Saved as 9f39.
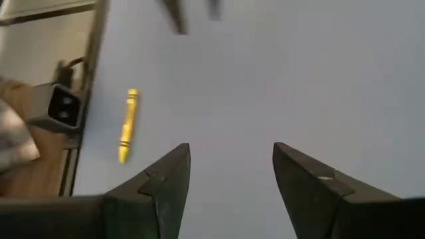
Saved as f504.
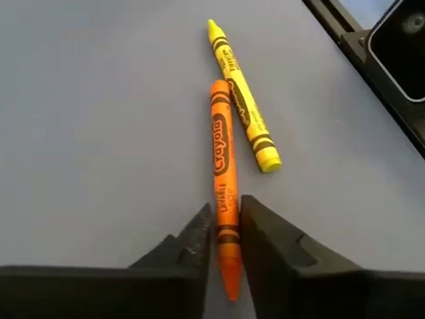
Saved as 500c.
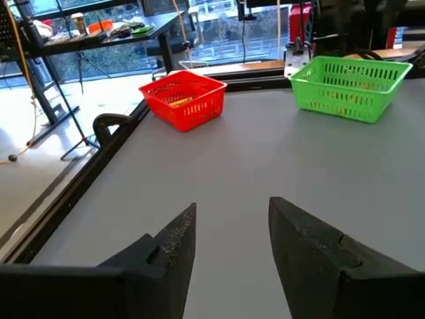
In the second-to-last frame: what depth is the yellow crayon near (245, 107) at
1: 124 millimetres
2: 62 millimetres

1

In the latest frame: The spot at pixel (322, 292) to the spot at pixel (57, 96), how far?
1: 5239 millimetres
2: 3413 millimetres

2

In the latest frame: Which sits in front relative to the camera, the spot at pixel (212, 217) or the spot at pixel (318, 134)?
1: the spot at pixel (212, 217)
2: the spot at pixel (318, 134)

1

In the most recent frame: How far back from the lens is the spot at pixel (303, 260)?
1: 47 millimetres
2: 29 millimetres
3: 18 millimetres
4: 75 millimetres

4

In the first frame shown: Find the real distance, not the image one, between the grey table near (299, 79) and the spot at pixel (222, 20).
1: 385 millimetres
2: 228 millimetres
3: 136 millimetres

3

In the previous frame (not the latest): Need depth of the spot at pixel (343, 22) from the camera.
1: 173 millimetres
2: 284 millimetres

1

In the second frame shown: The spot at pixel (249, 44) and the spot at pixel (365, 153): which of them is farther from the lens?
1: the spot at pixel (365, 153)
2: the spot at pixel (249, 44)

2

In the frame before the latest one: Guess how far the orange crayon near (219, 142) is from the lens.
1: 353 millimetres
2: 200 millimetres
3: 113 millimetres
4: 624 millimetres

3

